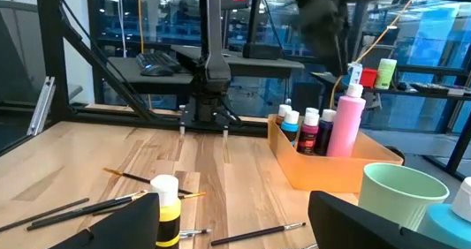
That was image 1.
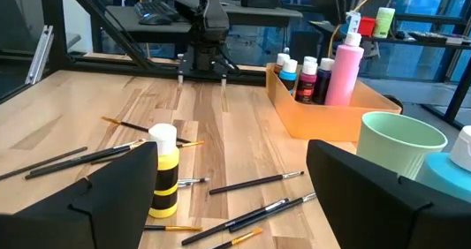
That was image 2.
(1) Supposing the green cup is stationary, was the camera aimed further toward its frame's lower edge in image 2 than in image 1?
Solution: Yes.
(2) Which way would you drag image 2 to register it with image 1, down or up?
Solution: Down.
